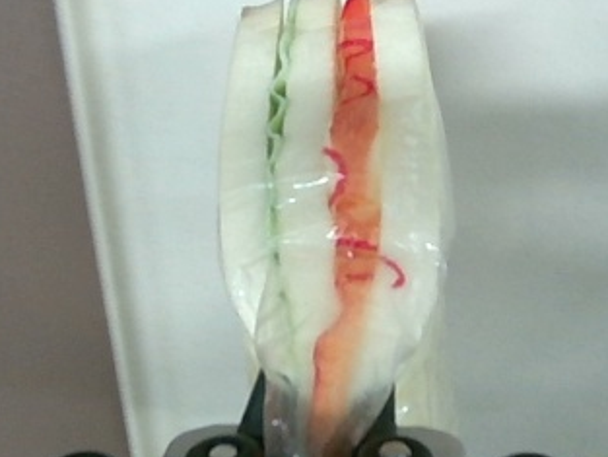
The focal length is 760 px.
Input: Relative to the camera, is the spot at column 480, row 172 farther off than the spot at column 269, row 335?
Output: Yes.
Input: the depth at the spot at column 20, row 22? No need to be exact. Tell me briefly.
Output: Estimated at 0.30 m.
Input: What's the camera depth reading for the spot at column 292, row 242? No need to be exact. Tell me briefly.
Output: Maybe 0.15 m.
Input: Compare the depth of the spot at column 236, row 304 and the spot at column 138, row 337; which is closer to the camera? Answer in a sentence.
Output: The spot at column 236, row 304 sits closer.
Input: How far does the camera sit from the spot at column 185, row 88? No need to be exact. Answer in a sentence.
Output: It's roughly 0.29 m from the lens.
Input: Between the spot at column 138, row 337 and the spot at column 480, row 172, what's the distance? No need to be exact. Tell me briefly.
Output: Best guess: 0.16 m.
